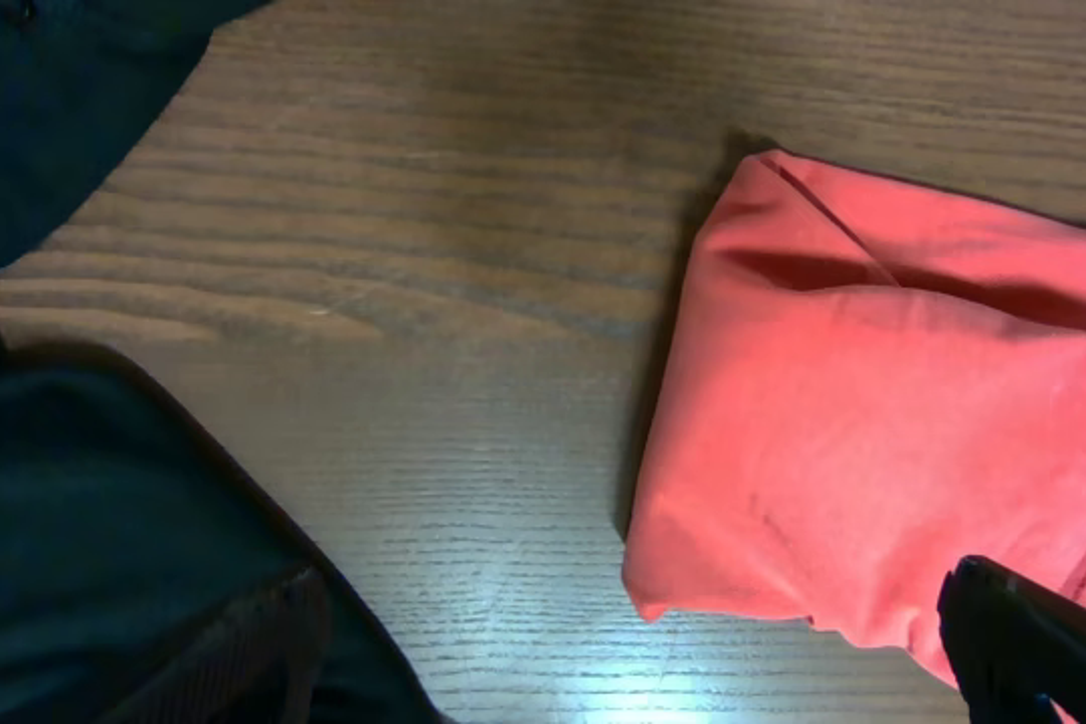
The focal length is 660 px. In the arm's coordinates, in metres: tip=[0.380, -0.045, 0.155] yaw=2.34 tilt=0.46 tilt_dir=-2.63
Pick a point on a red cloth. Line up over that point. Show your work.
Red cloth: at (968, 381)
Spot straight below the gripper: (581, 444)
Gap right in the image ≈ 0.131 m
Gap up in the image ≈ 0.028 m
Image right, in the arm's axes = (cos(yaw), sin(yaw)) = (cos(2.34), sin(2.34)) = (-0.696, 0.718)
Image up, in the arm's axes = (-sin(yaw), cos(yaw)) = (-0.718, -0.696)
Move = gap right × image right + gap up × image up = 0.131 × (-0.696, 0.718) + 0.028 × (-0.718, -0.696) = (-0.111, 0.075) m
Target = tip + move = (0.380, -0.045) + (-0.111, 0.075) = (0.269, 0.030) m
Length of the move = √((-0.111)² + 0.075²) = 0.134 m
Lined up to begin with (within 0.02 m)? 0.134 ≥ 0.02, so no
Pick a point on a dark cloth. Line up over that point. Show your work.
Dark cloth: at (93, 59)
Spot straight below the gripper: (581, 444)
Gap right in the image ≈ -0.171 m
Gap up in the image ≈ 0.135 m
Image right, in the arm's axes = (cos(yaw), sin(yaw)) = (cos(2.34), sin(2.34)) = (-0.696, 0.718)
Image up, in the arm's axes = (-sin(yaw), cos(yaw)) = (-0.718, -0.696)
Move = gap right × image right + gap up × image up = -0.171 × (-0.696, 0.718) + 0.135 × (-0.718, -0.696) = (0.022, -0.217) m
Target = tip + move = (0.380, -0.045) + (0.022, -0.217) = (0.402, -0.262) m
Length of the move = √(0.022² + (-0.217)²) = 0.218 m
Lined up to begin with (within 0.02 m)? 0.218 ≥ 0.02, so no
